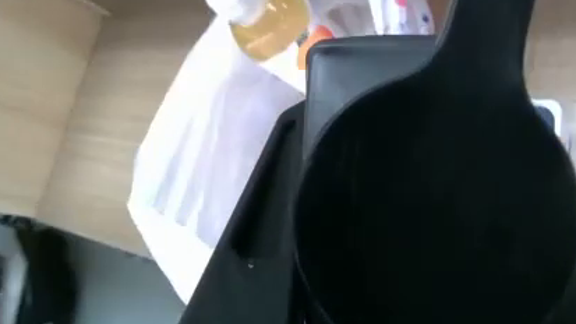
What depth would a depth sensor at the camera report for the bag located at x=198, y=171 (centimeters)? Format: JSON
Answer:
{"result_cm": 47.9}
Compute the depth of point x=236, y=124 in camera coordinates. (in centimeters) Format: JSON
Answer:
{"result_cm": 51.2}
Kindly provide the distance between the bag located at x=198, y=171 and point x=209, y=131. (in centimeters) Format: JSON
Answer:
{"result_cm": 4.3}
